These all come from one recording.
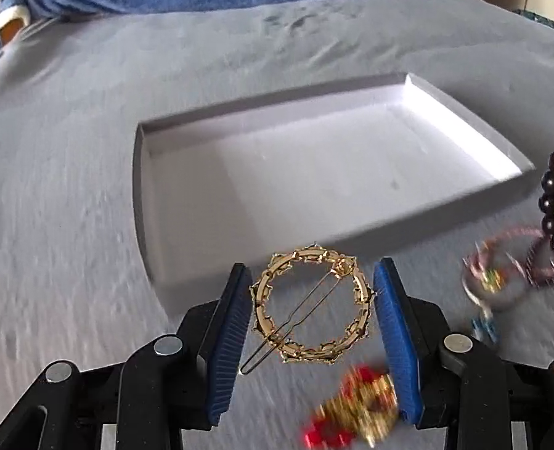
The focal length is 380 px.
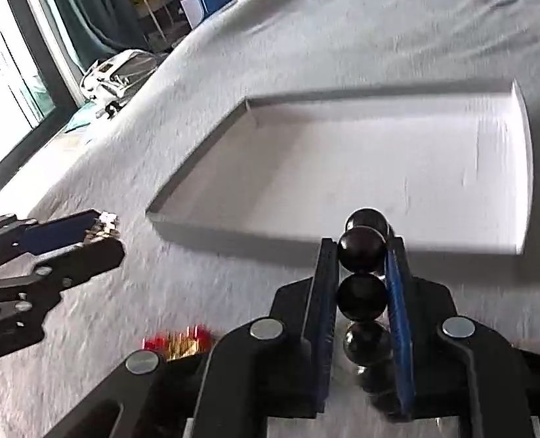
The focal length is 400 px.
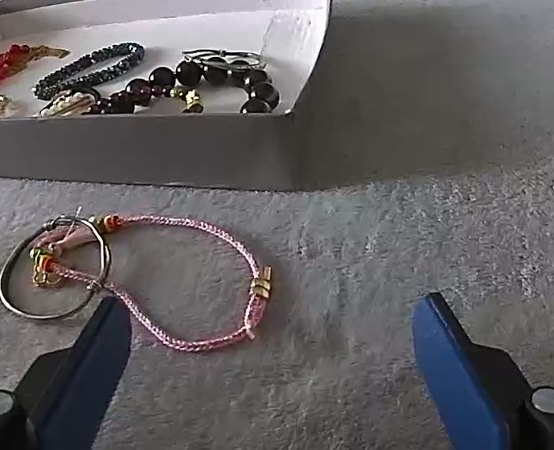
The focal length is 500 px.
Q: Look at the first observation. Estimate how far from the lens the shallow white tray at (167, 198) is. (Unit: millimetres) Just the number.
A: 300
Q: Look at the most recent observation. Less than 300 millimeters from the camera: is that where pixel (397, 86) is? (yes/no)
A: Yes.
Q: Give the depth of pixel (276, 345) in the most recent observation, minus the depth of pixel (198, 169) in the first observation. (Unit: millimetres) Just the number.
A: -178
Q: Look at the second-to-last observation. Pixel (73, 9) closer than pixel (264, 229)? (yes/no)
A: No.
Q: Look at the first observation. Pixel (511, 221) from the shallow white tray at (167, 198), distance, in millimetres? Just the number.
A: 278
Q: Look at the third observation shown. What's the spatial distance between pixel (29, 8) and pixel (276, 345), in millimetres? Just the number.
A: 358
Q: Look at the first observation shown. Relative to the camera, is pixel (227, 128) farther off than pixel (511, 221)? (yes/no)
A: Yes.
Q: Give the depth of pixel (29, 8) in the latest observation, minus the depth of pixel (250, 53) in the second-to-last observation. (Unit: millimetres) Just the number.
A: -314
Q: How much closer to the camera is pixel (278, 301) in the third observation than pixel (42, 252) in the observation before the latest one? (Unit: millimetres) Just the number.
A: 72
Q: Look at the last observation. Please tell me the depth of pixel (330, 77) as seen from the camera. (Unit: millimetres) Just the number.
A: 258
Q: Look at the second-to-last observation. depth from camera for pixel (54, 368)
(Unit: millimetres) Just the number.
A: 298
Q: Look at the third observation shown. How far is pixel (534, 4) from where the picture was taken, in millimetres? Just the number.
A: 324
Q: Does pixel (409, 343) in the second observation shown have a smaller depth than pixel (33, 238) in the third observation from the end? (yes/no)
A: Yes.
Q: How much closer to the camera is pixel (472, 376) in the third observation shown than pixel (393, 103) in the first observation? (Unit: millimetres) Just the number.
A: 308
